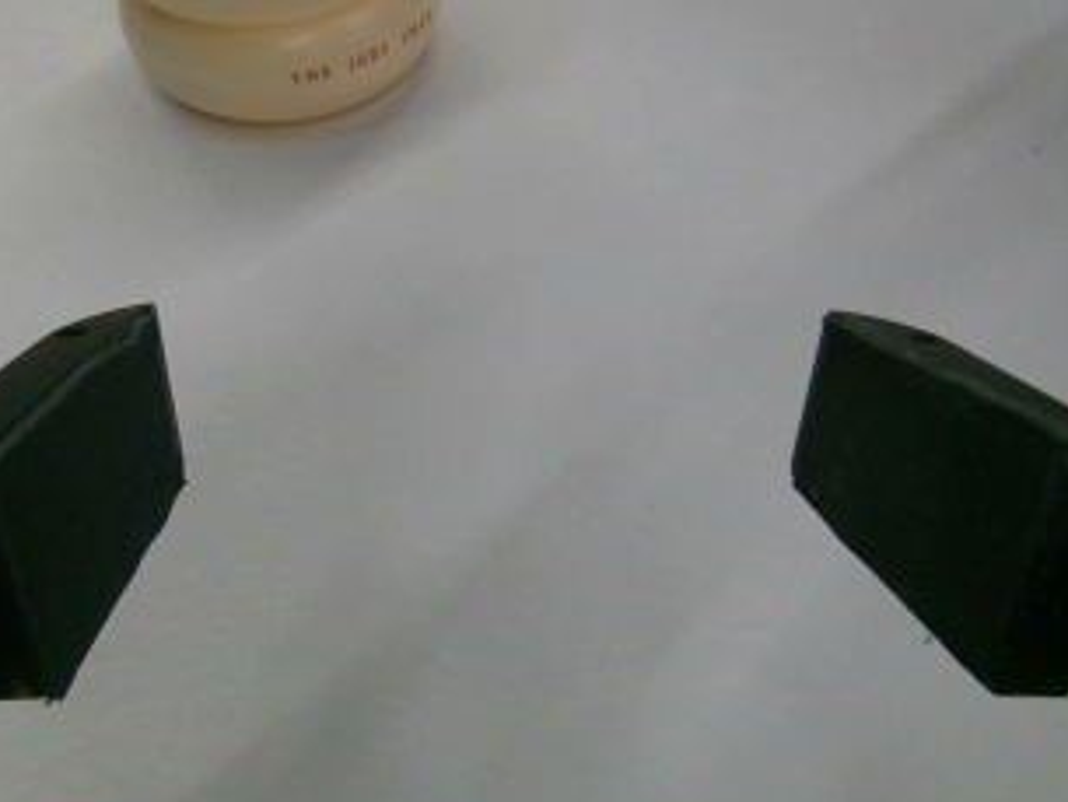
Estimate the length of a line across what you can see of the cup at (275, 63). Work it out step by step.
Real size ≈ 8.2 cm
Endpoints: (141, 63), (411, 63)
Size in pixels = 411 - 141 = 270 px
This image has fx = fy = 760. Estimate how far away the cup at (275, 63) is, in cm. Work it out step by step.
Distance from the camera = focal length * real size / size in pixels = 760 * 8.2 / 270 = 23.1 cm
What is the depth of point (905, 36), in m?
0.261
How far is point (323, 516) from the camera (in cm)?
17.0
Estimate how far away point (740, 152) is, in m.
0.231
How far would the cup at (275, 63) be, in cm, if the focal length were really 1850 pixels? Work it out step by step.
Distance from the camera = focal length * real size / size in pixels = 1850 * 8.2 / 270 = 56.2 cm
